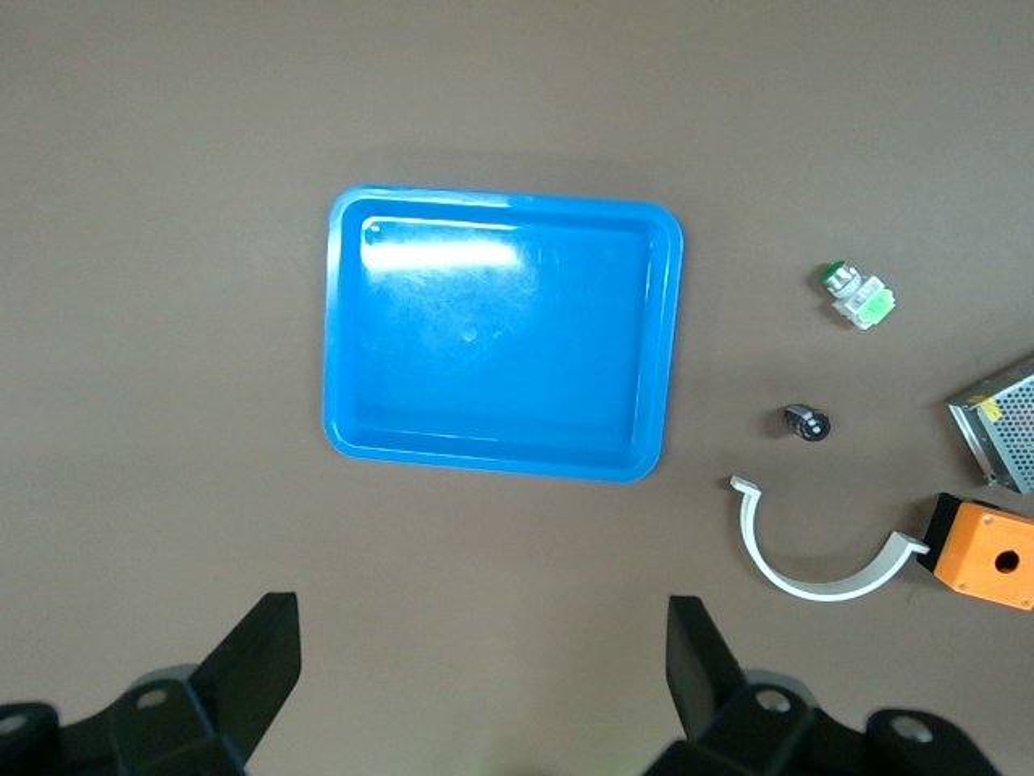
- will need to grip the blue tray at (503, 199), how wide is it
- The true width of the blue tray at (503, 199) is 33.3 cm.
